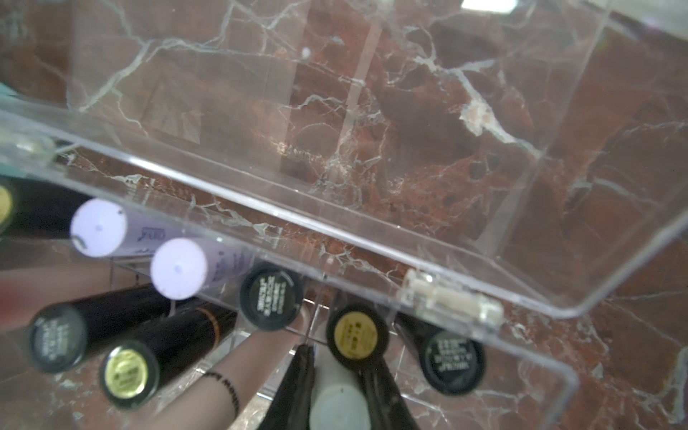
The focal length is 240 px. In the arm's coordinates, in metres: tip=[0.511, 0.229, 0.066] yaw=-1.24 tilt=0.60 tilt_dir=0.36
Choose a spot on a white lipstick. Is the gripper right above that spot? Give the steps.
White lipstick: at (338, 405)
Where the gripper would land: (337, 354)
Gap right in the image ≈ 0.000 m
Gap up in the image ≈ -0.002 m
Image right, in the arm's axes = (cos(yaw), sin(yaw)) = (cos(-1.24), sin(-1.24)) = (0.325, -0.946)
Image up, in the arm's axes = (-sin(yaw), cos(yaw)) = (0.946, 0.325)
Move = gap right * image right + gap up * image up = 0.000 * (0.325, -0.946) + (-0.002) * (0.946, 0.325) = (-0.002, -0.001) m
Goal = tip + move = (0.511, 0.229) + (-0.002, -0.001) = (0.509, 0.228) m
Length of the move = sqrt((-0.002)^2 + (-0.001)^2) = 0.002 m
Lined up (within 0.02 m)? 0.002 < 0.02, so yes
